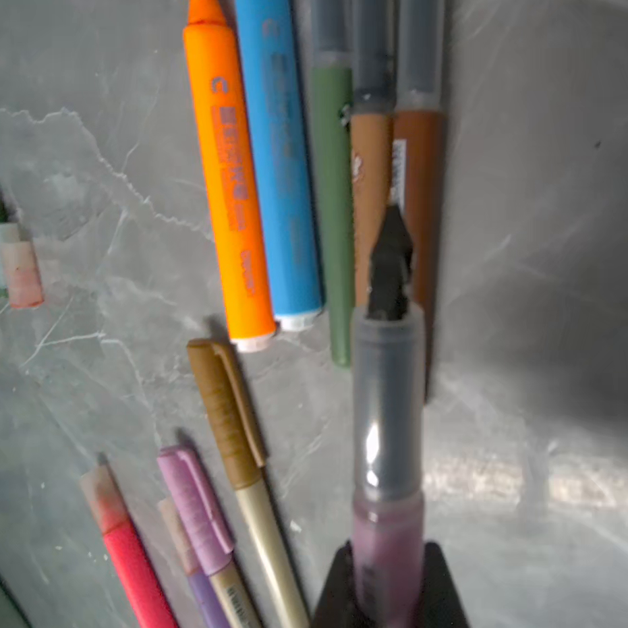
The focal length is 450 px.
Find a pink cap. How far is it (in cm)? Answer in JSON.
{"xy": [181, 467], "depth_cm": 21.1}
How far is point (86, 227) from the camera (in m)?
0.23
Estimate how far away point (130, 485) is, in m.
0.27
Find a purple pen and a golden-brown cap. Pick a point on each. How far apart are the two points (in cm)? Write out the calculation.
Purple pen: at (387, 473), depth: about 7.8 cm
Golden-brown cap: at (221, 386), depth: about 17.9 cm
Difference in the image plane: about 6.5 cm
Depth difference = 17.9 - 7.8 = 10.1 cm
Straight-line distance = sqrt(difference in the image plane^2 + depth difference^2) = sqrt(6.5^2 + 10.1^2) = 12.0 cm
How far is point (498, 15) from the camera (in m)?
0.10
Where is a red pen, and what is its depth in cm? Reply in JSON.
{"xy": [122, 544], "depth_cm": 26.5}
